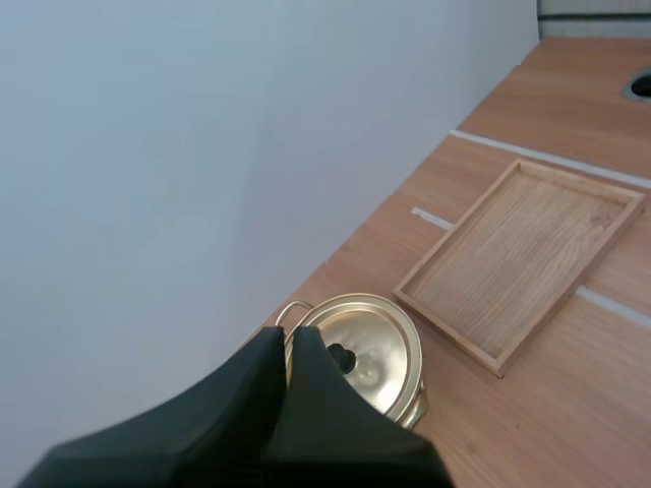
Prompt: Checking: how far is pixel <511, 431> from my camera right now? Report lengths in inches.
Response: 14.9 inches

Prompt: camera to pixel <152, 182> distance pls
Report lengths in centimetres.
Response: 41.8 centimetres

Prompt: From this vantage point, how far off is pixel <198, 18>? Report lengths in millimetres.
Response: 378 millimetres

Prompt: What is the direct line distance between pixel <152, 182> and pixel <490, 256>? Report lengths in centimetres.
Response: 40.3 centimetres

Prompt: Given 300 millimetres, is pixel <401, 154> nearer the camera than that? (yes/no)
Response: no

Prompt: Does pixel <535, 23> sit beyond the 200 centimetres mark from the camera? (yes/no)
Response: no

